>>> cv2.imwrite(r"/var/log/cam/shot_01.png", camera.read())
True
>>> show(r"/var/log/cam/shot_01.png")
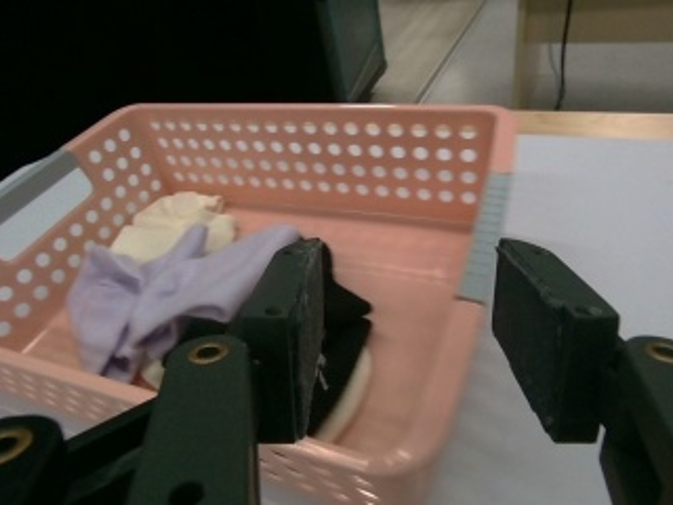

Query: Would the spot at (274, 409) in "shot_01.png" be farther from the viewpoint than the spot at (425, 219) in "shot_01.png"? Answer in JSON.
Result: {"value": false}
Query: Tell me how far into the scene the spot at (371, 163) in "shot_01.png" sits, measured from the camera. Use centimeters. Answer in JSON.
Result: {"value_cm": 30.3}
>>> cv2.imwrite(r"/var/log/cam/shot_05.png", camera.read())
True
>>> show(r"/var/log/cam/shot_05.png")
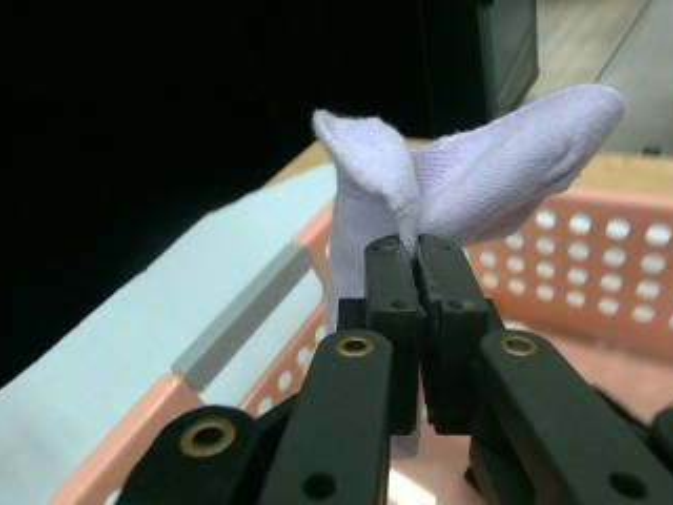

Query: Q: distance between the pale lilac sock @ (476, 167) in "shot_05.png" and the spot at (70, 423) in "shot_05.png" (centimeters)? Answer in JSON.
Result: {"value_cm": 30.5}
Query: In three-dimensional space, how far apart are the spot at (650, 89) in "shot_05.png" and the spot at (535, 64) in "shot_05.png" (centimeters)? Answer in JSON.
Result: {"value_cm": 45.2}
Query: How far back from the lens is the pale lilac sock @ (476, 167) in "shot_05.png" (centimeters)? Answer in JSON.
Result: {"value_cm": 11.6}
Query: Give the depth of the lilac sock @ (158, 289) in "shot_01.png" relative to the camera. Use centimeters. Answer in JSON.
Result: {"value_cm": 25.4}
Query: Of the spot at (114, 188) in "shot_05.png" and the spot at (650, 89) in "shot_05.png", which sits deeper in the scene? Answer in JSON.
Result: {"value": "spot at (650, 89) in \"shot_05.png\""}
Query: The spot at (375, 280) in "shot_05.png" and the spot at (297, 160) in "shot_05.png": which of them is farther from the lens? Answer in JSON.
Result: {"value": "spot at (297, 160) in \"shot_05.png\""}
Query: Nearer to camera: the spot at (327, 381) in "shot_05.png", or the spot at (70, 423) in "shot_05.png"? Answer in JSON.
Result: {"value": "spot at (327, 381) in \"shot_05.png\""}
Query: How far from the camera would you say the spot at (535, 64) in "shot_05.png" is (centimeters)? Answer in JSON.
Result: {"value_cm": 183.9}
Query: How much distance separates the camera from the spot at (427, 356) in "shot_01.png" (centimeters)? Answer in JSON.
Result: {"value_cm": 23.8}
